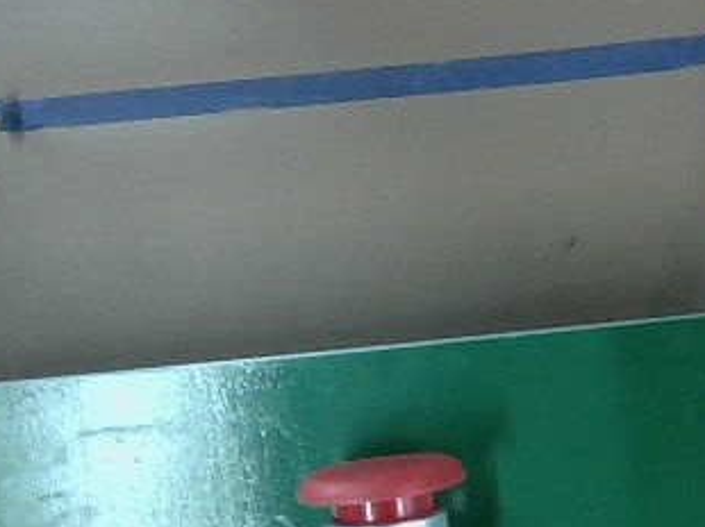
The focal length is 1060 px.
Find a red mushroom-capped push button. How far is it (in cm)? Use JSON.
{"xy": [376, 489], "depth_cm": 24.8}
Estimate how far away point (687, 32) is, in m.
0.333
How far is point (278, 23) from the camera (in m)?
0.343
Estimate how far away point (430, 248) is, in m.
0.338
